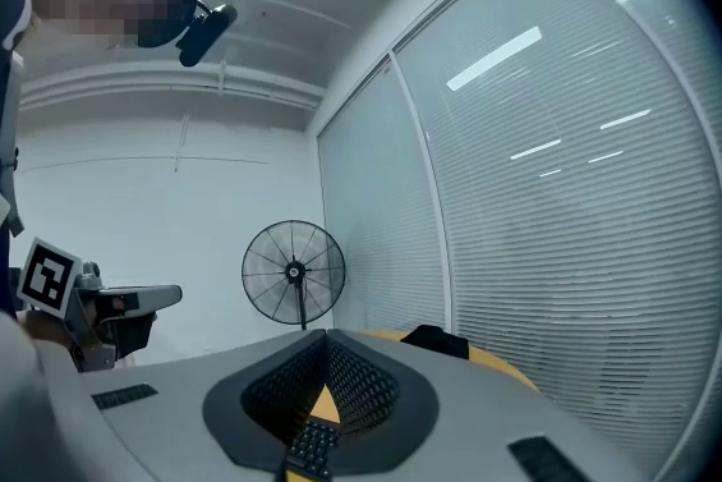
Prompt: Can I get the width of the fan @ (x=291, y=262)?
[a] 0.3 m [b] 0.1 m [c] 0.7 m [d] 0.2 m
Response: [c] 0.7 m

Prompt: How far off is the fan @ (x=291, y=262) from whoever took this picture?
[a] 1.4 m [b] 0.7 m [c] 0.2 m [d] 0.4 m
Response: [a] 1.4 m

